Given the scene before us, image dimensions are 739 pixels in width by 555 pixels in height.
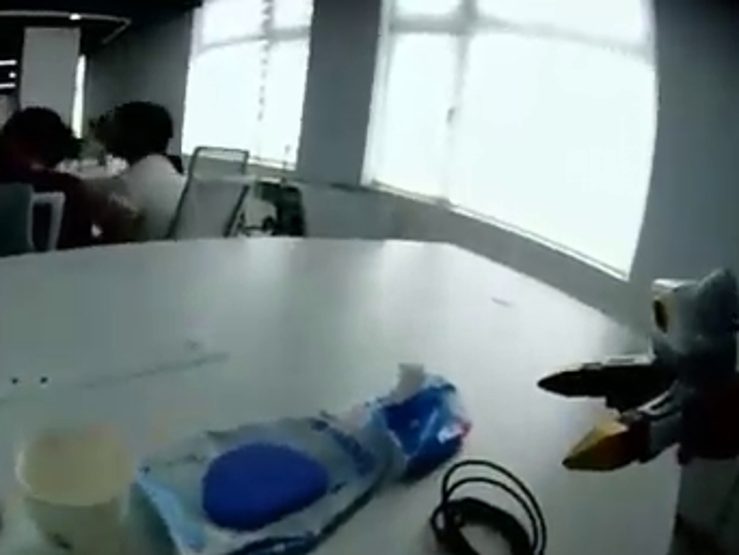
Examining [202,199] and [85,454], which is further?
[202,199]

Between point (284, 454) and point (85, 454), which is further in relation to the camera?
point (284, 454)

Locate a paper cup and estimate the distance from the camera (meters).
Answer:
(76,493), 0.187 meters

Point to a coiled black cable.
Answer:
(491, 519)

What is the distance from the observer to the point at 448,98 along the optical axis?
2.425 metres

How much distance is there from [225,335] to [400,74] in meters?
2.455

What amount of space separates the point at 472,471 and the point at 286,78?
327.8cm

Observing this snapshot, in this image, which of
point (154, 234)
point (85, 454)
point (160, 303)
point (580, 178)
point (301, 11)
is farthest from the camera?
point (301, 11)

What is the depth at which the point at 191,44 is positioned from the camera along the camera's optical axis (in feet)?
12.309

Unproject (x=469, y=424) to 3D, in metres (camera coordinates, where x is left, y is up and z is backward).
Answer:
(-0.112, -0.148, -0.464)

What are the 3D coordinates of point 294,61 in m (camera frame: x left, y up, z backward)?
(0.428, 1.594, -3.067)

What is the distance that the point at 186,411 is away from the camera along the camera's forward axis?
391 millimetres

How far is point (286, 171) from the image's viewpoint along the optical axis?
3270mm

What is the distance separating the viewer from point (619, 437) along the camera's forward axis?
20.3cm

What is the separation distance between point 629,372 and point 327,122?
2842mm

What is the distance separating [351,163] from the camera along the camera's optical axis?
2.866 m

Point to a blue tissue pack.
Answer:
(424, 420)

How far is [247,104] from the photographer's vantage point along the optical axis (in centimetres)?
346.6

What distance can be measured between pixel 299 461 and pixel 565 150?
84.67 inches

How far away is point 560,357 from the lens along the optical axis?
28.80 inches
